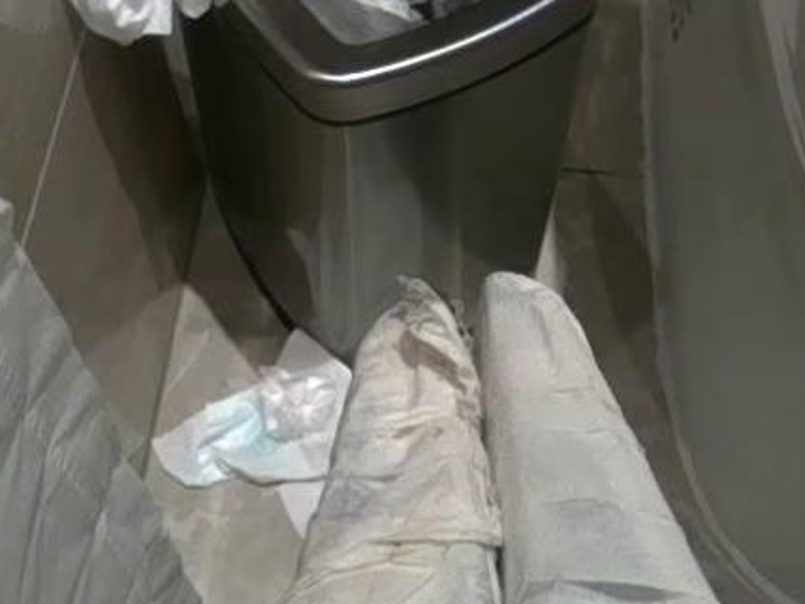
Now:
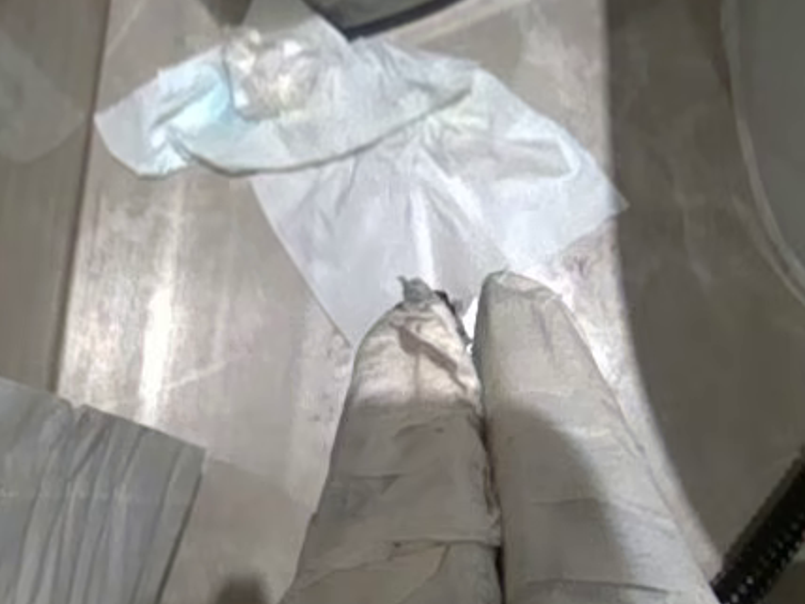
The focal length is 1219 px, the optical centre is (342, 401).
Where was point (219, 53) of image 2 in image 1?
[255, 390]
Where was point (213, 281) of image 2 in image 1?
[244, 571]
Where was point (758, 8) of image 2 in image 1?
[683, 349]
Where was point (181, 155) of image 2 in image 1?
[222, 469]
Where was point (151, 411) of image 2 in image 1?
out of view
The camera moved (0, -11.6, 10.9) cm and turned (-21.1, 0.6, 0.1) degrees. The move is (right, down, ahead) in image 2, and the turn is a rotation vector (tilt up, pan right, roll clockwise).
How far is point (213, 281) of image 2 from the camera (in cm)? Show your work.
Same point in image 1: (244, 571)
Lens distortion: small
Corrected for the turn = (244, 571) rotated by (21.1, -0.6, -0.1) degrees = (229, 116)
Parallax in y = 116 - 281 = -165 px
Pixels from centre = 116 - 401 = -285 px
Depth = (focal length * move down - pixels from centre * move ahead) / parallax = (1219 * (-11.6) - (-285) * 10.9) / (-165) = (-14140.4 - (-3106.5)) / (-165) = -11033.9 / (-165) = 66.9 cm
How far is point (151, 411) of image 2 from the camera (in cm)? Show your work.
Same point in image 1: out of view, so can't triangulate
Depth ≈ 66.7 cm
